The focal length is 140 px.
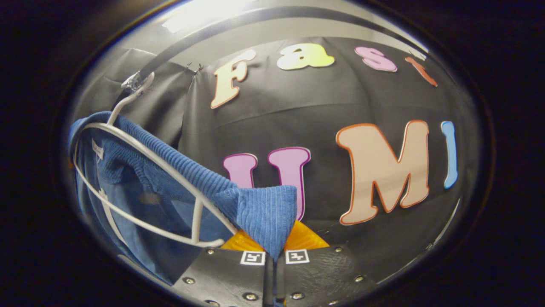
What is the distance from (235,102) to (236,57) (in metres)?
0.377

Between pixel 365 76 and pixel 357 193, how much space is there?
453mm

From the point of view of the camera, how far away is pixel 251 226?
91 mm

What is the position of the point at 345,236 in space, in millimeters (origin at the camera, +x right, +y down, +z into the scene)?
(198, 247, 274)

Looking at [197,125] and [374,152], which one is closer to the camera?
[374,152]

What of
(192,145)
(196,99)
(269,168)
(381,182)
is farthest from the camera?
(196,99)

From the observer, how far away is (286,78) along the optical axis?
42.3 cm

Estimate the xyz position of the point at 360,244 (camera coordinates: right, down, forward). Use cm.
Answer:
(25.0, 28.5, 25.0)

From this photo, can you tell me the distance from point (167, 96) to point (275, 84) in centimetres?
60.3

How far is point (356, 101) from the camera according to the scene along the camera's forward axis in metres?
0.323

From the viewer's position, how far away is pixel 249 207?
103 mm

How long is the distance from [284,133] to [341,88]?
0.257m

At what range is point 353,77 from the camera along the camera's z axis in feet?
1.114

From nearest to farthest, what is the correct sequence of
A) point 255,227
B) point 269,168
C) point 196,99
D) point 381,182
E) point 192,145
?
point 255,227, point 381,182, point 269,168, point 192,145, point 196,99

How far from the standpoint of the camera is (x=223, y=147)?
473mm

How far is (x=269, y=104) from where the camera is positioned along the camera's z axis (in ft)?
1.382

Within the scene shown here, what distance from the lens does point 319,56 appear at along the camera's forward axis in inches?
15.79

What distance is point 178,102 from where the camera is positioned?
58.4 centimetres

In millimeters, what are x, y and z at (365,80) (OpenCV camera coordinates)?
(319, -299, 323)

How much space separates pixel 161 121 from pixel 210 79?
37.3 cm

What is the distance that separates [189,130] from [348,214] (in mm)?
748

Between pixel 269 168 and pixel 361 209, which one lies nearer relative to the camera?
pixel 361 209

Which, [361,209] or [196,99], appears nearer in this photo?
[361,209]
